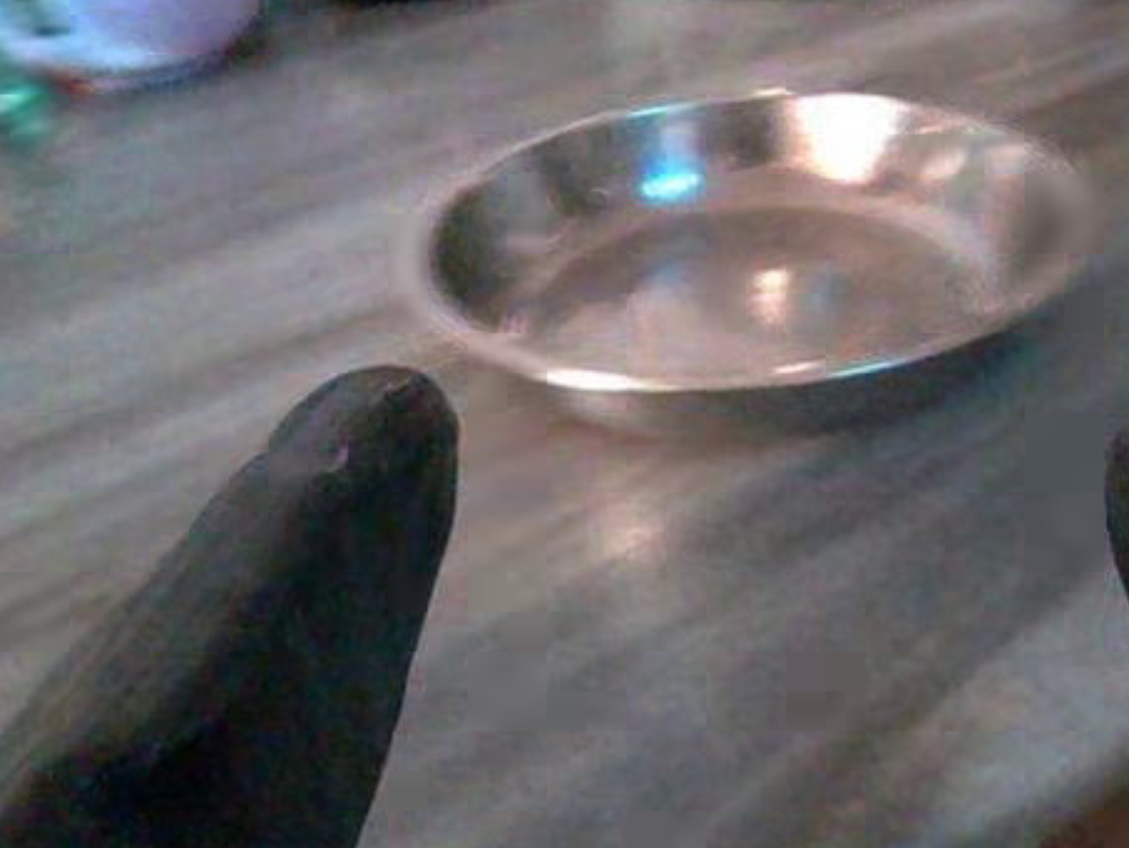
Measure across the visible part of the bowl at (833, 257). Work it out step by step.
True size ≈ 15.2 cm
Edges: (409, 274), (1085, 248)
Size in pixels = √((1085 − 409)² + (274 − 248)²) = 676 px
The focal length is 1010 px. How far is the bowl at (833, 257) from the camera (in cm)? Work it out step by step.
Distance from the camera = focal length × true size ÷ size in pixels = 1010 × 15.2 ÷ 676 = 22.7 cm
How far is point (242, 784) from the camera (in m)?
0.061
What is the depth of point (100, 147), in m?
0.396
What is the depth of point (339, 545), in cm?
7.2
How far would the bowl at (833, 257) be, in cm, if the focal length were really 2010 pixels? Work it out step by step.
Distance from the camera = focal length × true size ÷ size in pixels = 2010 × 15.2 ÷ 676 = 45.2 cm
